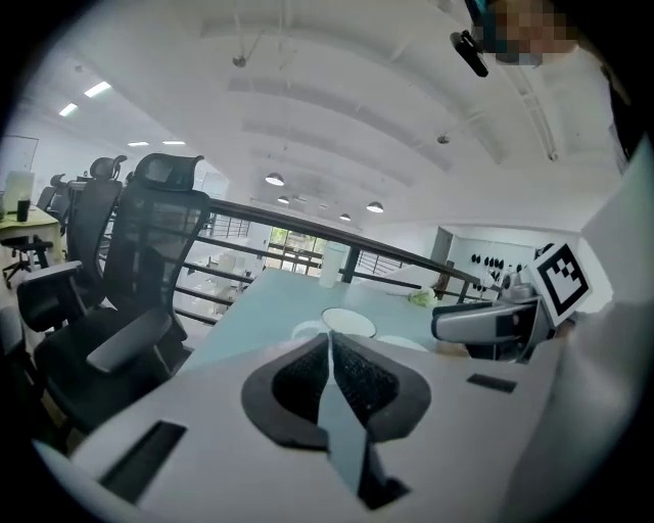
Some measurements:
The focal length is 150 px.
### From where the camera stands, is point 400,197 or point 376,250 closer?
Closer: point 376,250

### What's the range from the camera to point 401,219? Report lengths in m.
4.88 meters.

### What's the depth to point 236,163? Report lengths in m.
Maybe 4.21 meters.

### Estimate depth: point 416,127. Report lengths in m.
Around 2.35 meters.

